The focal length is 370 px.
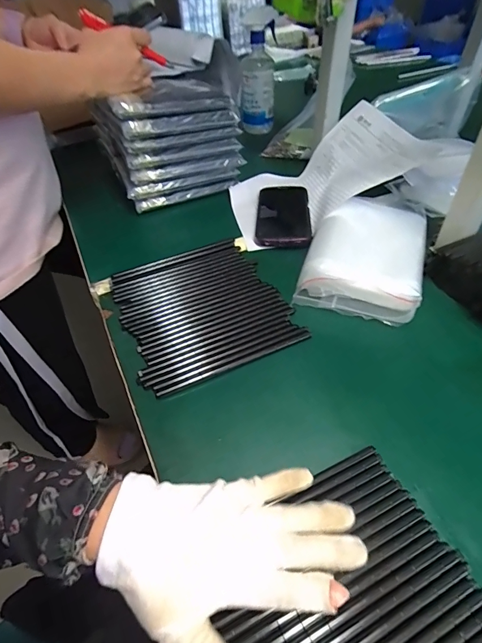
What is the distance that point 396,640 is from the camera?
22.8cm

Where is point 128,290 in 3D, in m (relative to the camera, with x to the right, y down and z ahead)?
(-0.139, -0.039, 0.464)

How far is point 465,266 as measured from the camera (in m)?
0.420

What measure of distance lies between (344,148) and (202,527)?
0.595 meters

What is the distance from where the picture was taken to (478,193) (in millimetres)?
432

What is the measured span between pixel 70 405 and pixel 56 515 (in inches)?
24.91

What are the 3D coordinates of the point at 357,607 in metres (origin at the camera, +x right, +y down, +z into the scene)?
(0.074, 0.183, 0.239)

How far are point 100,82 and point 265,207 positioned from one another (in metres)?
0.555

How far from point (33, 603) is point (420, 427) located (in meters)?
0.423

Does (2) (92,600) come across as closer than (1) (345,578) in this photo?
No

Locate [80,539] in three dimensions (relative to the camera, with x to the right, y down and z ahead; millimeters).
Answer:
(-101, 137, 235)

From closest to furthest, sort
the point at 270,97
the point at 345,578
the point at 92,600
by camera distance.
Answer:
the point at 345,578 → the point at 92,600 → the point at 270,97

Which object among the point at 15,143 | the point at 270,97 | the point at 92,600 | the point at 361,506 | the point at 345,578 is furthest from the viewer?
the point at 270,97

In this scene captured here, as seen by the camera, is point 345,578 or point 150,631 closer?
point 150,631

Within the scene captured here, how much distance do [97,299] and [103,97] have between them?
0.925ft

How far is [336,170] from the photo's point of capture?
62.6 centimetres

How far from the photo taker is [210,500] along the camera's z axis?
0.263 m

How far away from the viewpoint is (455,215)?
0.461 metres

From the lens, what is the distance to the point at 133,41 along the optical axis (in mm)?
500

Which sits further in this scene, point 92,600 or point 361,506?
point 92,600

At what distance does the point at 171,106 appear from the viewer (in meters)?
0.540

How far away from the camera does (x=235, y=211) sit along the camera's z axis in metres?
0.590

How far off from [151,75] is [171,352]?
43.2 centimetres
